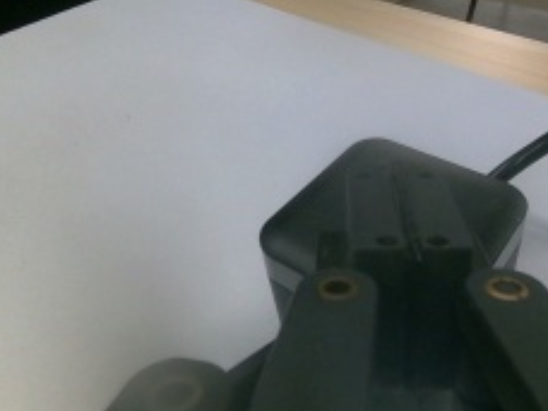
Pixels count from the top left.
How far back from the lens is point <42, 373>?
Somewhere near 194 millimeters.
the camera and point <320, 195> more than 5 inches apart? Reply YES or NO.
YES
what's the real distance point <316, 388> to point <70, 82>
Looks like 347 millimeters.
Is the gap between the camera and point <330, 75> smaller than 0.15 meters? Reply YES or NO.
NO
